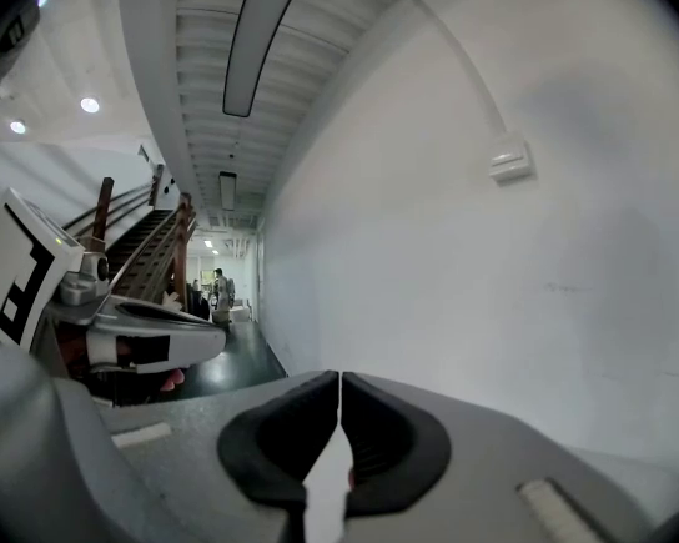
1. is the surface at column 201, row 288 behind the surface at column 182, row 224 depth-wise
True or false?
true
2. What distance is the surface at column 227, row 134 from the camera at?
1.54 meters
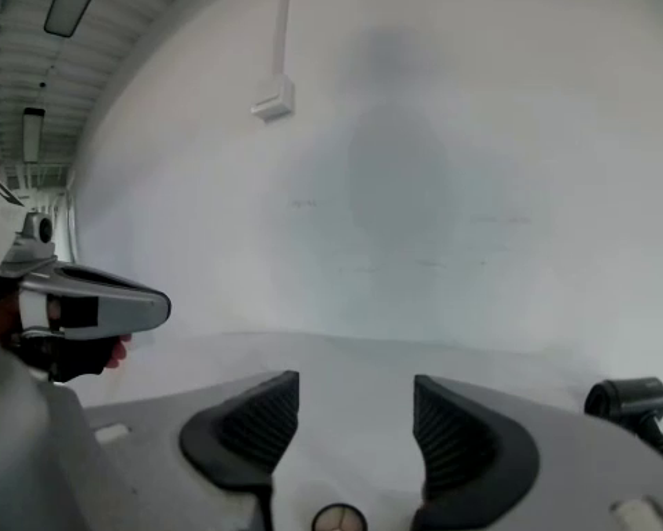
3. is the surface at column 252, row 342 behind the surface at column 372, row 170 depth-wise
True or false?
true
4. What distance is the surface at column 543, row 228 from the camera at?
0.29 meters
